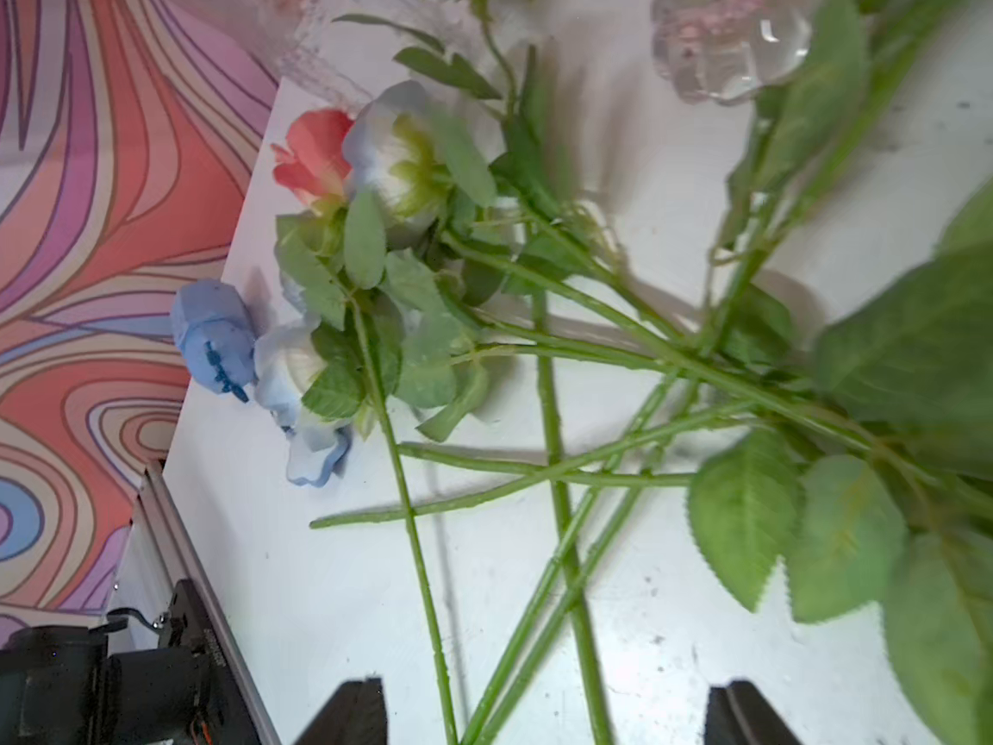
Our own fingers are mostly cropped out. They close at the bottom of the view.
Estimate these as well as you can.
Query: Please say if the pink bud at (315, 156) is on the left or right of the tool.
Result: left
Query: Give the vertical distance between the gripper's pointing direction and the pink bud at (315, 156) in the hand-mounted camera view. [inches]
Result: up 1.9 in
